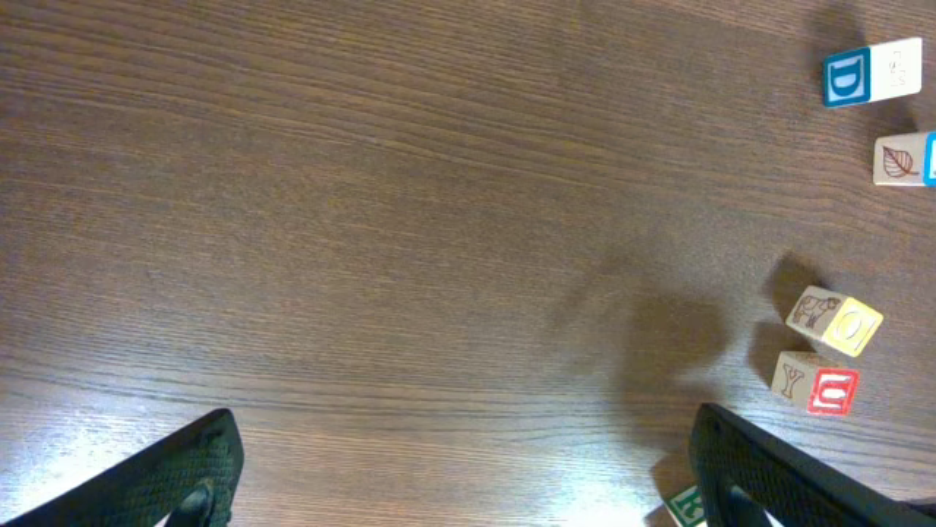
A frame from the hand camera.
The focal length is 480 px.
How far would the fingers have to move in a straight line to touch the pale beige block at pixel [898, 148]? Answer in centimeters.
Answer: It measures 34.0 centimetres.
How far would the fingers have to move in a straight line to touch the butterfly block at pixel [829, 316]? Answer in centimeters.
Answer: It measures 29.4 centimetres.
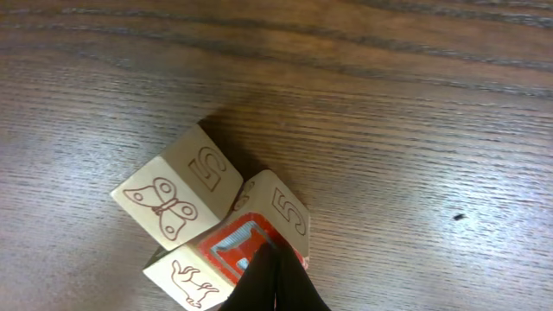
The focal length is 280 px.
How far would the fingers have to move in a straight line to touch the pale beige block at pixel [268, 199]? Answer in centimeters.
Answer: It measures 2.0 centimetres.
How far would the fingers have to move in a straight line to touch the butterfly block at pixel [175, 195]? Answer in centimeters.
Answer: It measures 3.9 centimetres.
